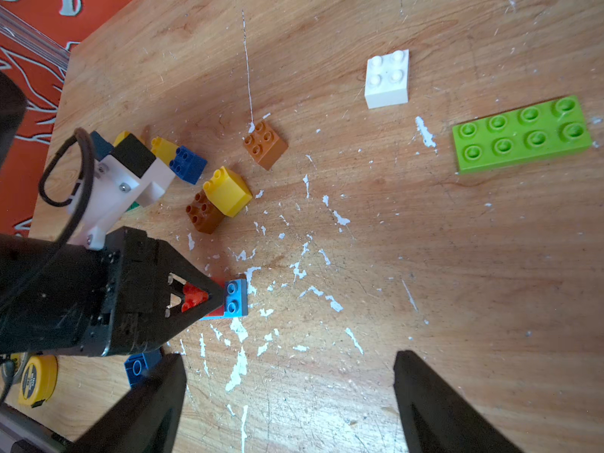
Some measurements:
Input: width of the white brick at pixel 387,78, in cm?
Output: The span of the white brick at pixel 387,78 from edge to edge is 3.2 cm.
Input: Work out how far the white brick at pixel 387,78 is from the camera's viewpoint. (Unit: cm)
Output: Seen from the camera, the white brick at pixel 387,78 lies at a depth of 20.2 cm.
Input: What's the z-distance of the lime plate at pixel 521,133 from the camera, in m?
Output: Seen from the camera, the lime plate at pixel 521,133 lies at a depth of 0.161 m.
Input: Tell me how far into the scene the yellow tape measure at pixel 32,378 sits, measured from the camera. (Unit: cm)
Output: The distance between the lens and the yellow tape measure at pixel 32,378 is 35.9 cm.
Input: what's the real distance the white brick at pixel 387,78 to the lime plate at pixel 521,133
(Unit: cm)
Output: The Euclidean distance from the white brick at pixel 387,78 to the lime plate at pixel 521,133 measures 9.7 cm.
